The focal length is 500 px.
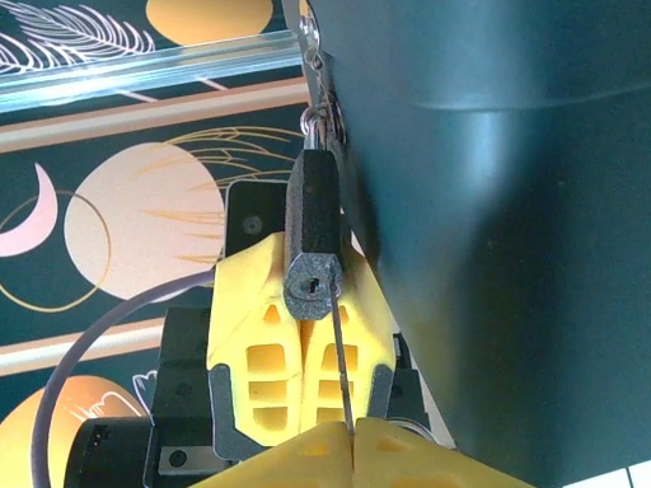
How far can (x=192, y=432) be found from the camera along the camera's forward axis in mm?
180

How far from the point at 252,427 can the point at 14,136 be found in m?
0.85

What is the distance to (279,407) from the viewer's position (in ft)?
0.47

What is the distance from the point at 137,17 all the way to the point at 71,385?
21.37 inches

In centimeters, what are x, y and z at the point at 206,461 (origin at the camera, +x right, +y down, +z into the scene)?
(-4.2, 7.7, 17.5)

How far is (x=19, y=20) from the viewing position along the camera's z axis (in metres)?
0.70

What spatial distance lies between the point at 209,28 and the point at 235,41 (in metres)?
0.05

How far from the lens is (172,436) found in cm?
18.0

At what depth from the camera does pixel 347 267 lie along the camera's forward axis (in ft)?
0.43

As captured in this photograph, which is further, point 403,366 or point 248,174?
point 248,174

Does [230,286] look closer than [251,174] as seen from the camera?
Yes

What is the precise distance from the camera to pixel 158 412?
17.9cm

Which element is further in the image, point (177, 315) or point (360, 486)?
point (177, 315)

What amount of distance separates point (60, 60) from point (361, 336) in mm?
835

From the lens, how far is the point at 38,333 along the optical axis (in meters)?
0.76

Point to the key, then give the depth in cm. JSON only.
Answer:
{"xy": [341, 361], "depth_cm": 12.1}

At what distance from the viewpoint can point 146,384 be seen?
74.3 centimetres

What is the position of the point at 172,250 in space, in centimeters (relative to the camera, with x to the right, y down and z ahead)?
(-23.7, 1.1, 78.4)
